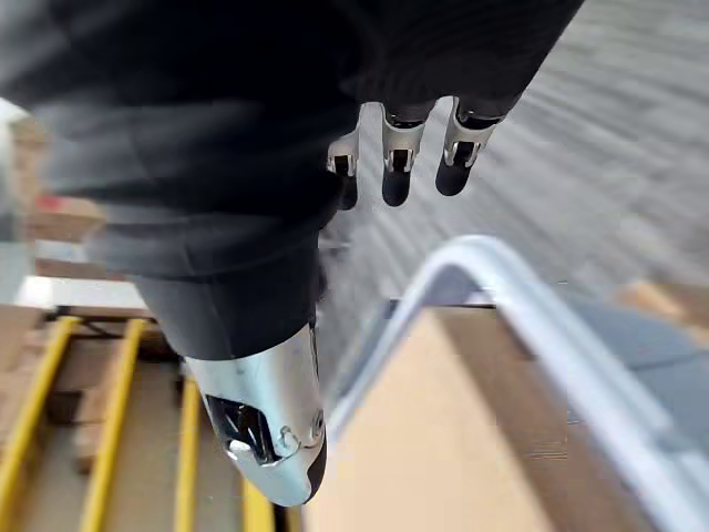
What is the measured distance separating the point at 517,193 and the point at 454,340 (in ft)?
2.317

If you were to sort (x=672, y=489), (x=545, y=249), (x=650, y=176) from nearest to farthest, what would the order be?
(x=672, y=489)
(x=650, y=176)
(x=545, y=249)

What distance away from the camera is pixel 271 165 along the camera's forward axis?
2.06 inches

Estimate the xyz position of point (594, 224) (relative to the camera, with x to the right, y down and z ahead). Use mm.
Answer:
(482, -105, 656)

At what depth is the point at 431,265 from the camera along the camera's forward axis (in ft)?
0.969

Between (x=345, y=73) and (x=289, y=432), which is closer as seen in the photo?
(x=345, y=73)

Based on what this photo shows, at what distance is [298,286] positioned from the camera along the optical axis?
6.7 centimetres

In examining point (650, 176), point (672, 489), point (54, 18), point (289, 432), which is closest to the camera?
point (54, 18)

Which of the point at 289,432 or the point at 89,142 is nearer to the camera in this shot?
the point at 89,142

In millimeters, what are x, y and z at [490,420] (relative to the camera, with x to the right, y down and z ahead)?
(82, 83, 193)

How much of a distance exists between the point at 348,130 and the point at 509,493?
19.5cm

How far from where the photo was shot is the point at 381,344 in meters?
0.343

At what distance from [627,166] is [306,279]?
0.782 metres

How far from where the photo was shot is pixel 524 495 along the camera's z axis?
0.166 metres

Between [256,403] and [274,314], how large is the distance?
0.024 metres

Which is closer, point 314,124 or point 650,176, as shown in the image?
point 314,124

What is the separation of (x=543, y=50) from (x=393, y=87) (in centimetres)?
2.8

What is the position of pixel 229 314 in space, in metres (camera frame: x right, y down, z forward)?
(-0.022, 0.007, 0.062)

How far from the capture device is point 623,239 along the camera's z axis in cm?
60.9

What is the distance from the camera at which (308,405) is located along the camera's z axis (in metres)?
0.085

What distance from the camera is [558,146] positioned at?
732mm

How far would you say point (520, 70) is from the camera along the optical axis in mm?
66
